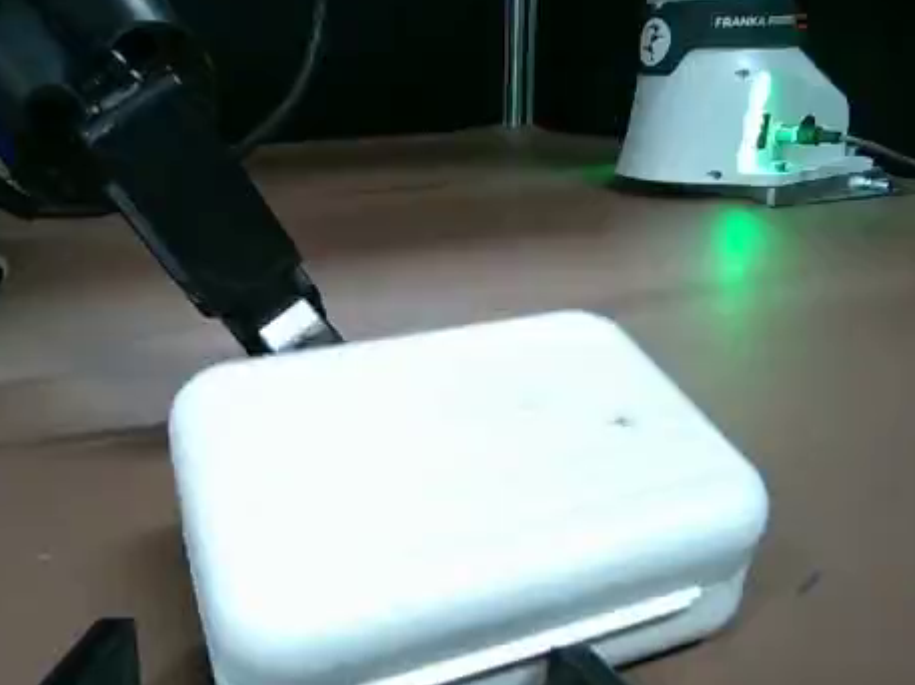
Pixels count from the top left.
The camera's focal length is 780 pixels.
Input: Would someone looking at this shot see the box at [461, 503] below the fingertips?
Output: no
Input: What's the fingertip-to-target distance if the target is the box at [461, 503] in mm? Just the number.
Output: 40
